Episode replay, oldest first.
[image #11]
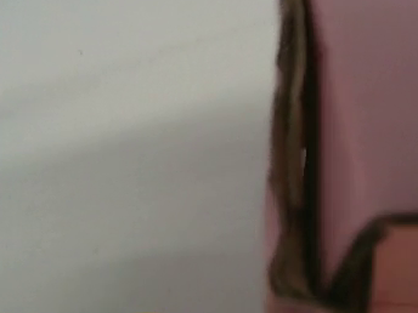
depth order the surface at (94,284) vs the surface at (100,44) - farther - the surface at (100,44)
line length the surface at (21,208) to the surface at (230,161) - 73 mm
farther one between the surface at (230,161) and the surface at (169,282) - the surface at (230,161)
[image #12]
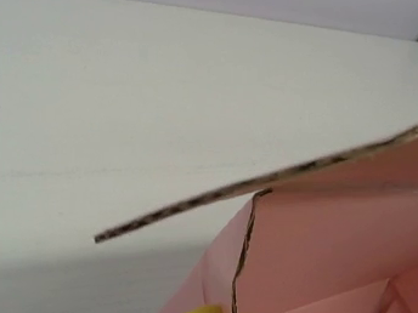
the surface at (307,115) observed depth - 423 mm
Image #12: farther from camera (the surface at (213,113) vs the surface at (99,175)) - the surface at (213,113)
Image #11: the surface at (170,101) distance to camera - 183 mm
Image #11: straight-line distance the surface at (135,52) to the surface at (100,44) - 19 mm
